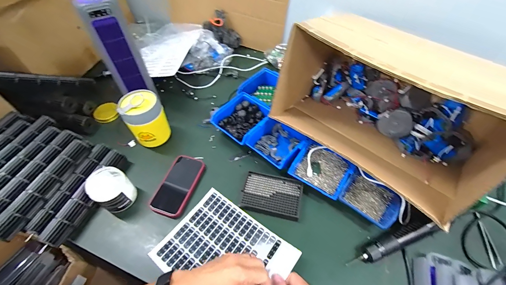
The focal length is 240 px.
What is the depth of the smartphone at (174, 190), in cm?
57.7
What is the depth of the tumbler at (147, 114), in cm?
62.6
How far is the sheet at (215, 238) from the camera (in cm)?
47.6
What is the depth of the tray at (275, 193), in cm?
55.2
